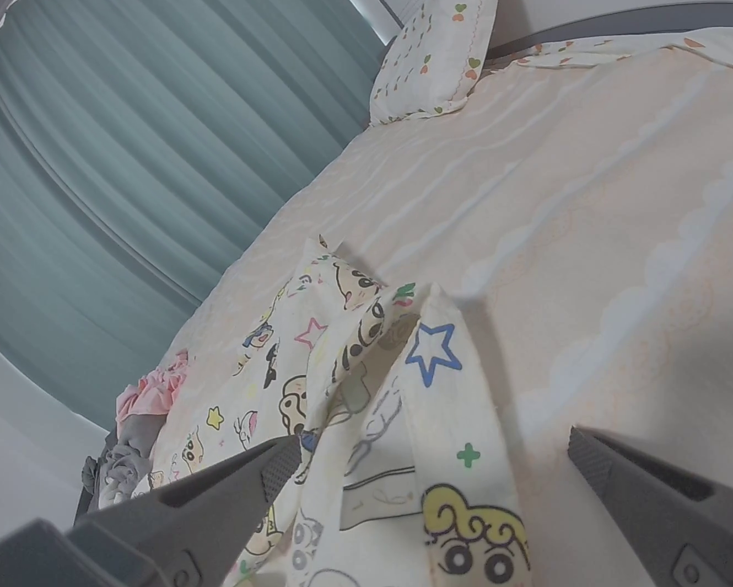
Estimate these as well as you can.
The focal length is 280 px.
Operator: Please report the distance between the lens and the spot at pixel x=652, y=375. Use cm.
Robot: 6.1 cm from the camera.
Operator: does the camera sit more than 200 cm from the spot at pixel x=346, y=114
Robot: Nope
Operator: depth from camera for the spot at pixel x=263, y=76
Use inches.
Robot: The spot at pixel x=263, y=76 sits about 45.9 in away.
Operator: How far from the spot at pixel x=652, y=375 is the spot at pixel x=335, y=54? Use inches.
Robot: They're about 66.2 in apart.
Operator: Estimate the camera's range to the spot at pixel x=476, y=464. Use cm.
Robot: The depth is 7.9 cm.
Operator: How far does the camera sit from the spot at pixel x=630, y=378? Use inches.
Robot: Roughly 2.6 in.
